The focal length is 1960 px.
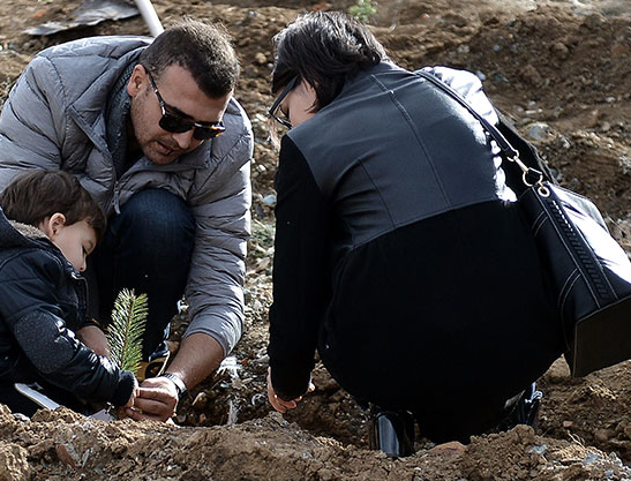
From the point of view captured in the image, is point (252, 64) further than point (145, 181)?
Yes

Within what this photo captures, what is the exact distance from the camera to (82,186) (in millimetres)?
7259

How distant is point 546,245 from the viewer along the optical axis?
5.78 m

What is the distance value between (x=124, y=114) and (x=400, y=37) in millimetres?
6917

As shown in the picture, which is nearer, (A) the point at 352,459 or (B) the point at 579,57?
(A) the point at 352,459

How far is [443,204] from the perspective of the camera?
5.61 meters

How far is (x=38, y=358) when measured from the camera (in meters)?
6.44

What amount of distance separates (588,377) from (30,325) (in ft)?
8.28

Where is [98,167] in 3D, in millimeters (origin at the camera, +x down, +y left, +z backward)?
(-281, 838, -7569)

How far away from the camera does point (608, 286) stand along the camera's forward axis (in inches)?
218

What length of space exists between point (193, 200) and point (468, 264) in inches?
96.4

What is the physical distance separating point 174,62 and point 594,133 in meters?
5.62

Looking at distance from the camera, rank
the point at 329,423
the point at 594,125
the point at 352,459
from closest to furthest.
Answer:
the point at 352,459 → the point at 329,423 → the point at 594,125

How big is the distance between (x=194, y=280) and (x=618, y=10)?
27.2ft

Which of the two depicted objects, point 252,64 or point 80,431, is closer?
point 80,431

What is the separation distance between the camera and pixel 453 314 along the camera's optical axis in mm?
5763

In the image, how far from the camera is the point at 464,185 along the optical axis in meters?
5.63

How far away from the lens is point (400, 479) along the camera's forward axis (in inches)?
211

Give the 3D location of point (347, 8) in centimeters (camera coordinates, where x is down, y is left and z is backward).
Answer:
(-183, -25, -1551)

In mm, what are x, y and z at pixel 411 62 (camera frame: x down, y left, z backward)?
(-1239, -667, -13705)

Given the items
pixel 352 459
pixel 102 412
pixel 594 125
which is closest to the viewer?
pixel 352 459

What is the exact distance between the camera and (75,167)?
7.64 metres

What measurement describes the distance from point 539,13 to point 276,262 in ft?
27.7
